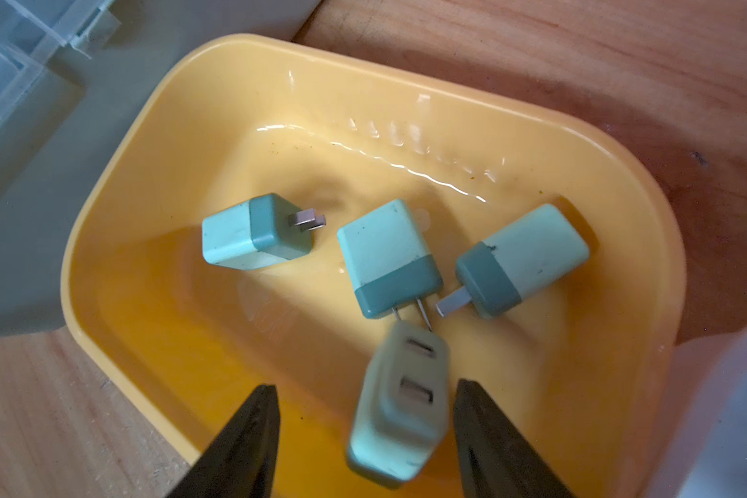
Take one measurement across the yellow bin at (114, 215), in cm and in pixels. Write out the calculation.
Physical size ≈ 24.6 cm
Opposite edges: (77, 223), (664, 376)
Apparent size = √((664 - 77)² + (376 - 223)²) = 607 px
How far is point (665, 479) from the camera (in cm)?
8.2
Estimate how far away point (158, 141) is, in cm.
19.2
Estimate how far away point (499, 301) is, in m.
0.125
